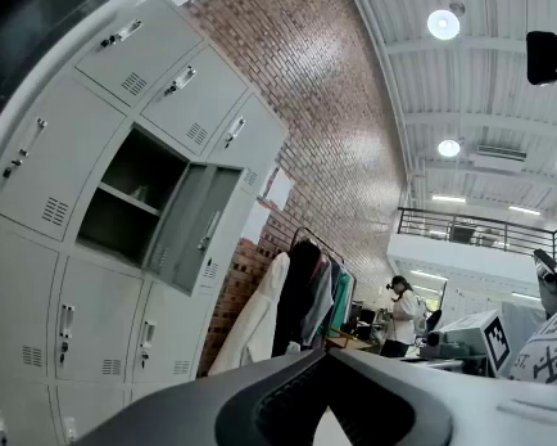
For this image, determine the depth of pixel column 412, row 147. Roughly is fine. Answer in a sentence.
The z-distance from the camera to pixel column 412, row 147 is 483 cm.
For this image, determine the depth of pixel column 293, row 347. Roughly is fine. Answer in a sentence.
The z-distance from the camera to pixel column 293, row 347 is 126 cm.
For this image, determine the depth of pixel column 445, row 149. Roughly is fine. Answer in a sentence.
The z-distance from the camera to pixel column 445, row 149 is 352 cm.
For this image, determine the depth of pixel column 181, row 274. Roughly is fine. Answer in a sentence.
The z-distance from the camera to pixel column 181, row 274 is 57 cm.
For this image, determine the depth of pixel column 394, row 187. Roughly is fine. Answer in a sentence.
The z-distance from the camera to pixel column 394, row 187 is 440 cm.
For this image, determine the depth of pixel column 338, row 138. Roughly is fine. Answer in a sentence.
The z-distance from the camera to pixel column 338, row 138 is 228 cm.
